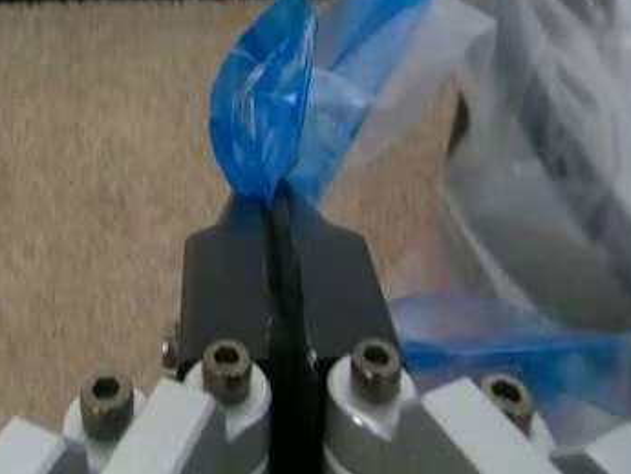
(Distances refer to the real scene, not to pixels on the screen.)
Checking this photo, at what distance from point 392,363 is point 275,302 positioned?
2.6 centimetres

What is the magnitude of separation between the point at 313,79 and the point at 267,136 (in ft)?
0.050

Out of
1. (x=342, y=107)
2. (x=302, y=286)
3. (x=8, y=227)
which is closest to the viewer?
(x=302, y=286)

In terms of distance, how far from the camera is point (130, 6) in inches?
20.01

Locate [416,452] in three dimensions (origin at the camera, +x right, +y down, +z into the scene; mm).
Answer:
(13, 21, 81)

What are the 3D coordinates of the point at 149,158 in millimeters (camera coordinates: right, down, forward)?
(-130, -46, 447)

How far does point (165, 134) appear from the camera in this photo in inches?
18.03

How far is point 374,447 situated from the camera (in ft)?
0.287

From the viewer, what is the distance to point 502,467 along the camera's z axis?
71 mm

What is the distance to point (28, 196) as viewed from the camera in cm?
42.0

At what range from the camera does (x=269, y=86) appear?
0.130 meters

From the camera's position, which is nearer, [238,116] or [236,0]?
[238,116]

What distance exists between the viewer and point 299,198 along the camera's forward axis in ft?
0.425

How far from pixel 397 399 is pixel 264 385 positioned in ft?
0.065

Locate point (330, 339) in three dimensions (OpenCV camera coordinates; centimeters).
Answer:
(0.2, 1.2, 9.7)

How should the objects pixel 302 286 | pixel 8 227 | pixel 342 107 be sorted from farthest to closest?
1. pixel 8 227
2. pixel 342 107
3. pixel 302 286

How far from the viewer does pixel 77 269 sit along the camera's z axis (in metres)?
0.401

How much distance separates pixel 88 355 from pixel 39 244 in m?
0.080

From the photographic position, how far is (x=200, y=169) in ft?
1.473

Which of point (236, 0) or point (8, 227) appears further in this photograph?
point (236, 0)

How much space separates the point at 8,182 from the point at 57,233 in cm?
5.8
